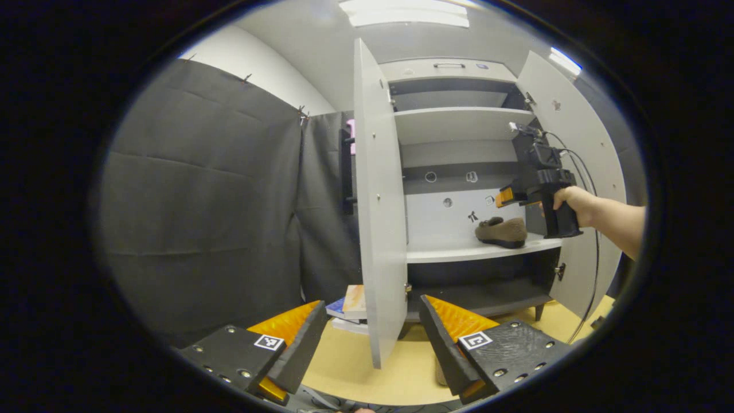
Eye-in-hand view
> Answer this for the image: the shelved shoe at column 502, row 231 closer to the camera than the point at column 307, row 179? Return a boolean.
True
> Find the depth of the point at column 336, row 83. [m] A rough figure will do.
2.25
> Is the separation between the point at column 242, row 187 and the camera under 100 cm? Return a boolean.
True
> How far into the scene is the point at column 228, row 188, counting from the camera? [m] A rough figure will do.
0.66
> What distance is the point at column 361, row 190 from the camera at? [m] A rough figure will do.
0.21
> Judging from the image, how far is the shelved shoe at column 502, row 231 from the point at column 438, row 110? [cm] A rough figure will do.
45
